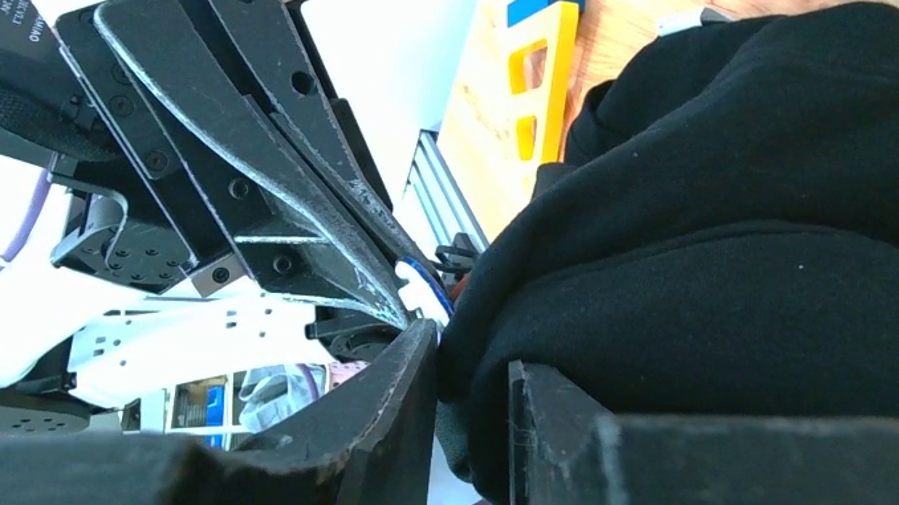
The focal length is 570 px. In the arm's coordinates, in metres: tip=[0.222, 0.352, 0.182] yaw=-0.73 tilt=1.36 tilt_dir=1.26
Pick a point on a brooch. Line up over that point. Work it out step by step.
Brooch: at (426, 281)
Spot straight below the gripper: (858, 349)
Gap right in the image ~ -0.004 m
Gap up in the image ~ 0.013 m
Image right, in the arm's axes = (cos(yaw), sin(yaw)) = (cos(-0.73), sin(-0.73)) = (0.745, -0.667)
Image up, in the arm's axes = (-sin(yaw), cos(yaw)) = (0.667, 0.745)
Move = gap right * image right + gap up * image up = -0.004 * (0.745, -0.667) + 0.013 * (0.667, 0.745) = (0.006, 0.012) m
Goal = tip + move = (0.222, 0.352) + (0.006, 0.012) = (0.228, 0.364) m
Distance to move = sqrt(0.006**2 + 0.012**2) = 0.013 m
Lined up to begin with (within 0.02 m)? 0.013 < 0.02, so yes
